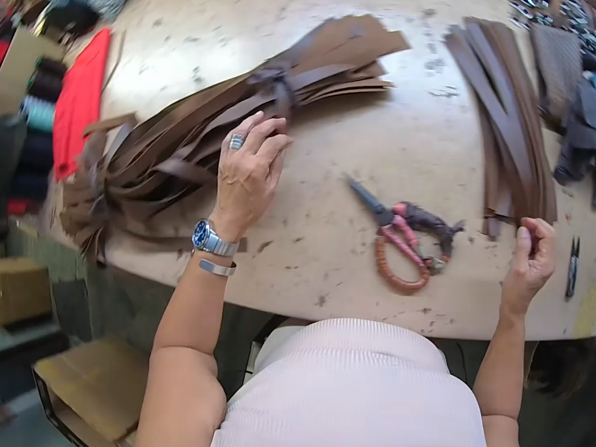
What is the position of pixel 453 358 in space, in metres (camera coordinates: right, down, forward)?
(0.275, 0.244, 0.412)

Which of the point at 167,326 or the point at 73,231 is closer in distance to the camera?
the point at 167,326

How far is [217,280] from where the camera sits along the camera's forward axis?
31.6 cm

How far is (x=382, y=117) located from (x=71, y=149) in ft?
2.149

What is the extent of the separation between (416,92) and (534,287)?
0.303m

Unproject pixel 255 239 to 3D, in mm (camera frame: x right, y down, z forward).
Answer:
(-62, 22, 406)

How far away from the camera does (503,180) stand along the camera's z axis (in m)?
0.318

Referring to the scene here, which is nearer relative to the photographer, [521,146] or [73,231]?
[521,146]

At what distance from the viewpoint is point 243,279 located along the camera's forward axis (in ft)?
1.347

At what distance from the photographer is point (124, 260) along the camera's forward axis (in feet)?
1.465

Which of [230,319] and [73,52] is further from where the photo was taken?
[230,319]

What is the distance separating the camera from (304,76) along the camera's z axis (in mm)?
343

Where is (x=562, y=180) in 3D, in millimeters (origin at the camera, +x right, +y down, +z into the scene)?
(412, -68, 296)

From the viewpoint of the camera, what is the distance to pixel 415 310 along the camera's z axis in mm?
363

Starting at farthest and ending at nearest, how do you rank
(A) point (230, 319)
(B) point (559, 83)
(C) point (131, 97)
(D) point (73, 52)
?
(A) point (230, 319) > (D) point (73, 52) > (C) point (131, 97) > (B) point (559, 83)

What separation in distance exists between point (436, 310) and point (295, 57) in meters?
0.405

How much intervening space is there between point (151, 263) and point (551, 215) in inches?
24.66

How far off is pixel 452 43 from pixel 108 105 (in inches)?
25.99

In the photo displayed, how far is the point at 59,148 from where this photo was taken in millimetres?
464

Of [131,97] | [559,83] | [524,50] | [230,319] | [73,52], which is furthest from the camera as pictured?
[230,319]

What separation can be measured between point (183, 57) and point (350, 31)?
29.7 cm

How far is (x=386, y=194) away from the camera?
0.370 m

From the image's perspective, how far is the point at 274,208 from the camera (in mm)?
400
